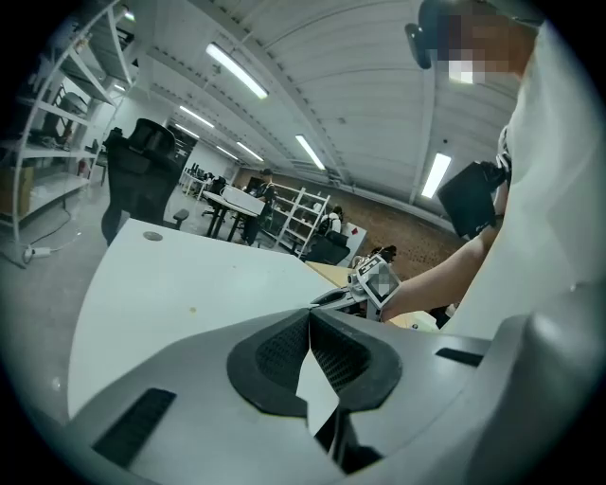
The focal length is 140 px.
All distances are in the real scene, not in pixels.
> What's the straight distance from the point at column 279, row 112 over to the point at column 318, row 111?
910 millimetres.
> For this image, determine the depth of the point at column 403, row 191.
3018 millimetres.
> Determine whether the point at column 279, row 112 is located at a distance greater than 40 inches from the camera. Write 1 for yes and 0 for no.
1
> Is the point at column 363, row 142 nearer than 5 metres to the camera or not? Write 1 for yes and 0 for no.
1
